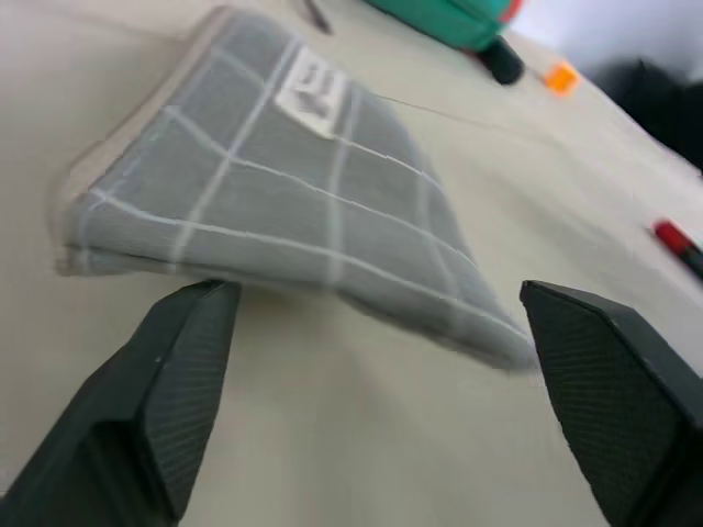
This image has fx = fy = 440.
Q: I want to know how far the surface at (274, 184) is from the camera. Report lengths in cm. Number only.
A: 12.0
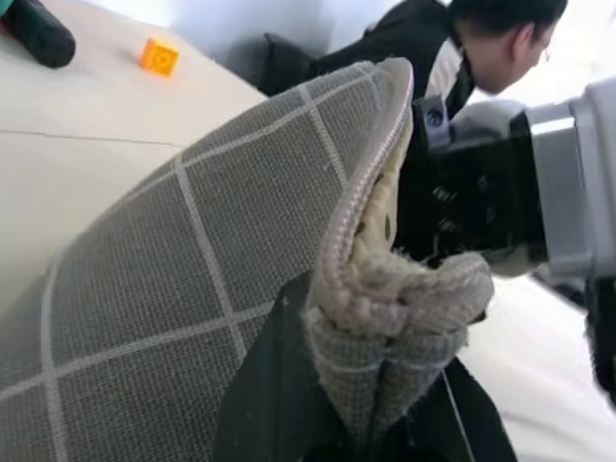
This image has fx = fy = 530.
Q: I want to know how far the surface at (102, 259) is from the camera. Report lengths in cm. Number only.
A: 12.8
